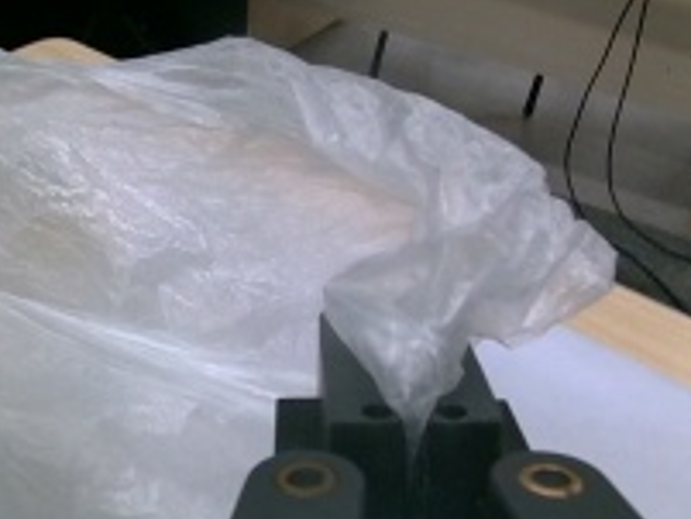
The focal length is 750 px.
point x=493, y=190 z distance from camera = 153 millimeters
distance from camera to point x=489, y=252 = 131 millimeters
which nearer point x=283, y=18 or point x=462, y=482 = point x=462, y=482
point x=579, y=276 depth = 139 millimeters
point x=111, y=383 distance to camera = 182 millimeters
